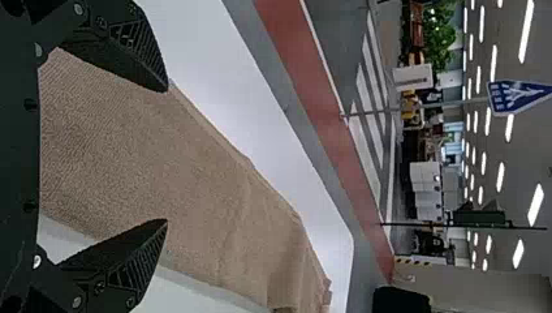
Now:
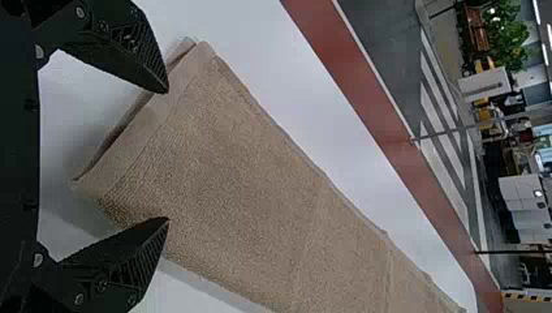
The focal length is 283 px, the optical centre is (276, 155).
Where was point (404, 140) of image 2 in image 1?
[334, 115]
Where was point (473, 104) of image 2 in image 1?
[401, 94]
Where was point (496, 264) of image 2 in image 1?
[396, 234]
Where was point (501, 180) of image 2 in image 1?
[412, 165]
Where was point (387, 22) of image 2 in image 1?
out of view
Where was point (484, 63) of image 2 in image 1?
[417, 57]
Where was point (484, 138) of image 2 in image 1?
[405, 127]
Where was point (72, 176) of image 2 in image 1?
out of view
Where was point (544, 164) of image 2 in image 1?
[447, 156]
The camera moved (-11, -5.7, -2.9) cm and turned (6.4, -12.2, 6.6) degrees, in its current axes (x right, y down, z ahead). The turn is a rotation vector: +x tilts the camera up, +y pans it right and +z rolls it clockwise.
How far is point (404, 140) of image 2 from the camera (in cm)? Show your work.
Same point in image 1: (334, 115)
Lens distortion: small
Without the rotation = (334, 115) rotated by (-6.4, 12.2, -6.6) degrees = (396, 135)
Shift in x = 396 - 404 = -8 px, too small to triangulate
Estimated depth ≈ 320.6 cm
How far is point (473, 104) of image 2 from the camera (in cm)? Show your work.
Same point in image 1: (401, 94)
Lens distortion: small
Without the rotation = (401, 94) rotated by (-6.4, 12.2, -6.6) degrees = (470, 102)
Shift in x = 470 - 473 = -3 px, too small to triangulate
Estimated depth ≈ 714.3 cm
